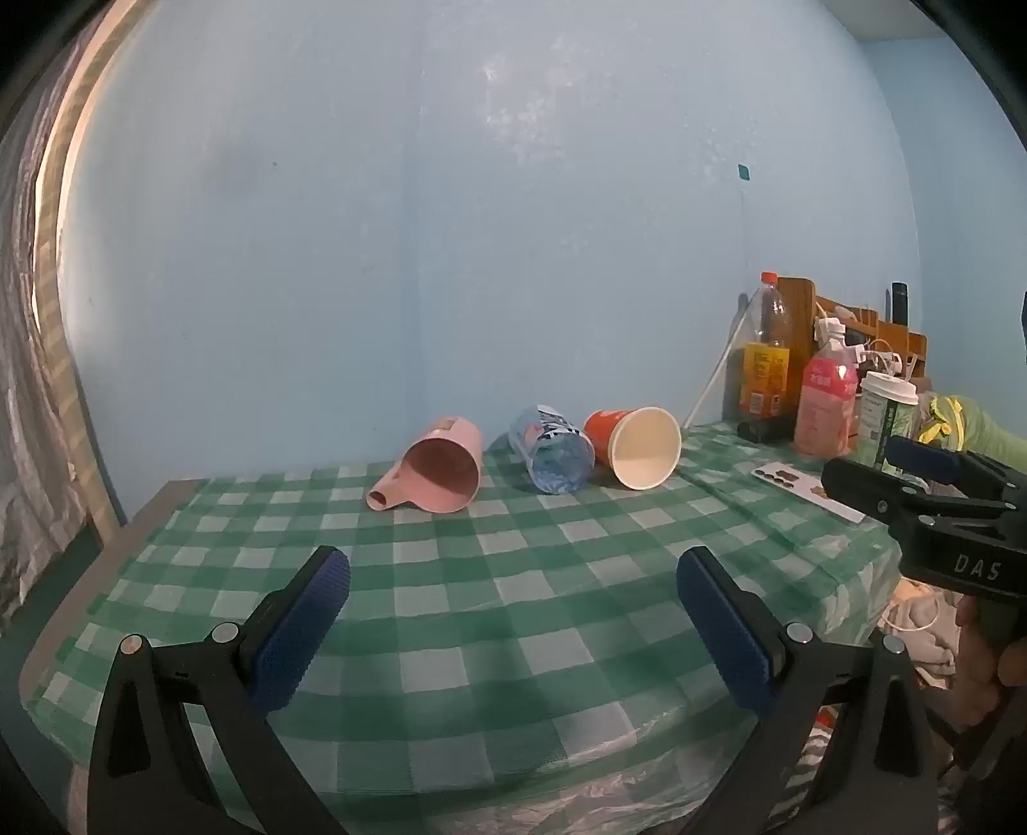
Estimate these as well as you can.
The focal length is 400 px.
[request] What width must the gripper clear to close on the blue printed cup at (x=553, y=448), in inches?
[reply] 2.5 inches
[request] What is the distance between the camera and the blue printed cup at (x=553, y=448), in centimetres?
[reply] 38.7 centimetres
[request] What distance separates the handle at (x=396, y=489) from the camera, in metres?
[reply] 0.354 metres
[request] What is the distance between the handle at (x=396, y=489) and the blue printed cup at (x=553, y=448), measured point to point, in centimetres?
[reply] 15.7 centimetres
